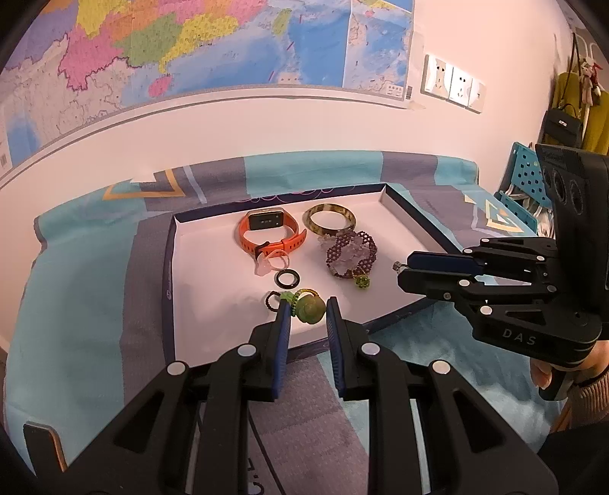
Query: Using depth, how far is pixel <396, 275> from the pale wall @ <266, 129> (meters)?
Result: 0.276
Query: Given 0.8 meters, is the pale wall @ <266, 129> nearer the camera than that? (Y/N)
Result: Y
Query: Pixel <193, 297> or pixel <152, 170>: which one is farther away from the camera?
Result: pixel <152, 170>
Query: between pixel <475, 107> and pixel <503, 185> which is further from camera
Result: pixel <503, 185>
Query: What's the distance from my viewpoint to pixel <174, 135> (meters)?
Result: 0.274
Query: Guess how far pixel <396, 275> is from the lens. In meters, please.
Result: 0.234
